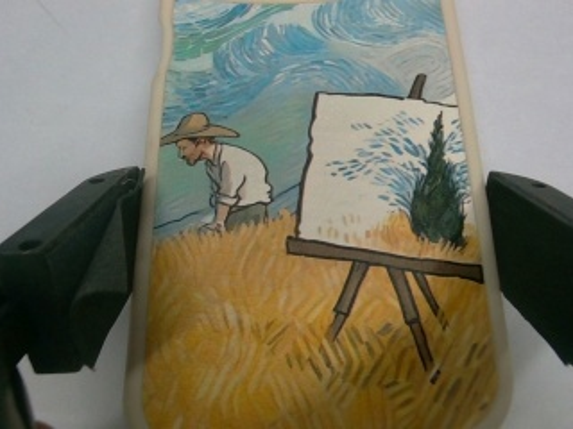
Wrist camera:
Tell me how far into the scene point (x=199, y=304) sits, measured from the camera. about 80 mm
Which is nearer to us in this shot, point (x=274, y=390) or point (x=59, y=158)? point (x=274, y=390)
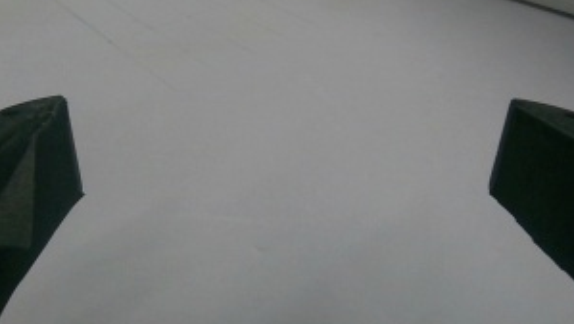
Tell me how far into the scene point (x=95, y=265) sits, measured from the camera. about 145 mm
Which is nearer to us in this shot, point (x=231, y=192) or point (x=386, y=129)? point (x=231, y=192)
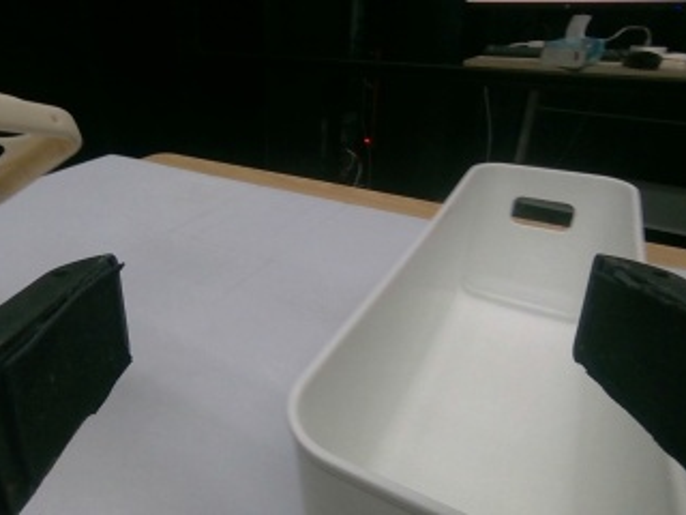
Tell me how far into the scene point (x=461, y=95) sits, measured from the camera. about 1718 mm
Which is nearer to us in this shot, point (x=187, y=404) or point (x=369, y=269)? point (x=187, y=404)
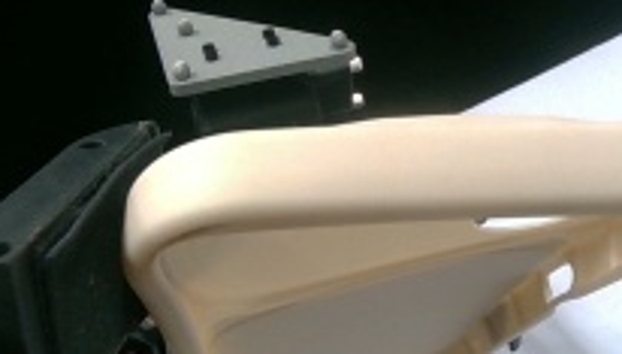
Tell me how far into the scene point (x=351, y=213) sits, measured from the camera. about 75 mm
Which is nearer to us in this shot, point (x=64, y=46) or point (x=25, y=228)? point (x=25, y=228)
